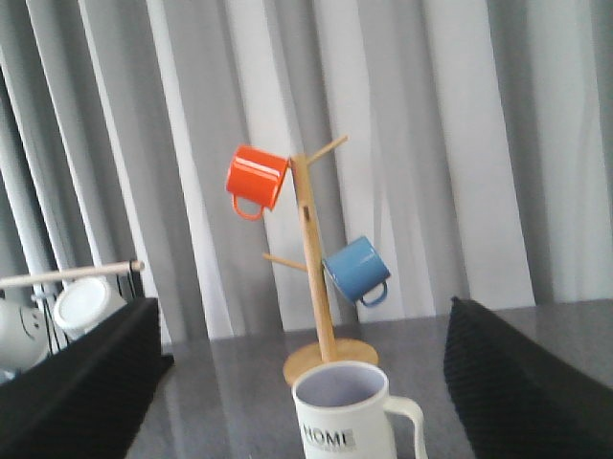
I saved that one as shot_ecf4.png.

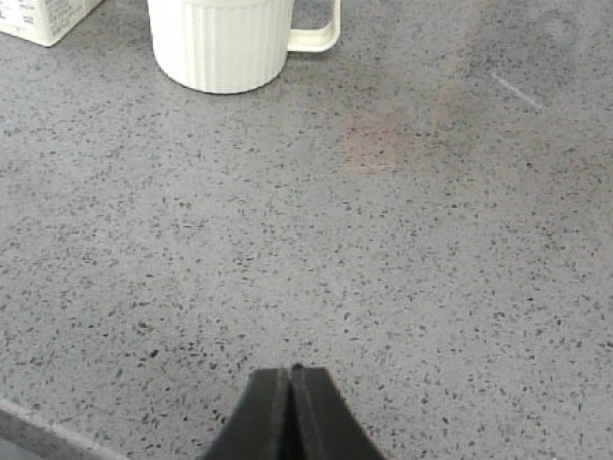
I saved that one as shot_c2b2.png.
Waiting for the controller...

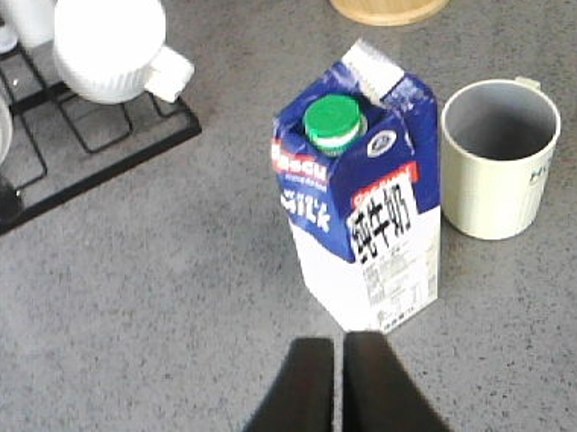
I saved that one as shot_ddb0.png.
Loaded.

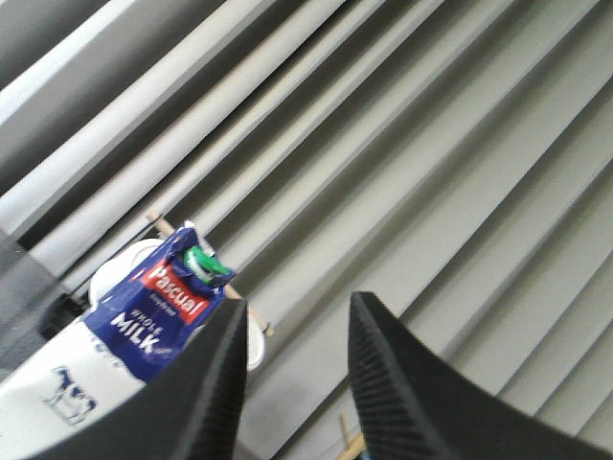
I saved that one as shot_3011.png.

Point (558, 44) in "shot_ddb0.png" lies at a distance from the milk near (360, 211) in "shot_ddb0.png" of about 14.9 inches.
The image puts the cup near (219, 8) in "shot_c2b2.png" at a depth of 13.2 inches.
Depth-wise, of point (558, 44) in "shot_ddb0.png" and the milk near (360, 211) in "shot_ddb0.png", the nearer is the milk near (360, 211) in "shot_ddb0.png".
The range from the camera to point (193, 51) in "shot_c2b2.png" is 14.0 inches.
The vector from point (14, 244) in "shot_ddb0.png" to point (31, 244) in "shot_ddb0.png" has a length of 0.5 inches.
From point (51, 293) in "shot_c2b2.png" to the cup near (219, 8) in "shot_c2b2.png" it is 6.3 inches.
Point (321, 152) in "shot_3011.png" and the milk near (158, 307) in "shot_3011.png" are 21.8 inches apart.
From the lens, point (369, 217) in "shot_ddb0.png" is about 17.0 inches away.
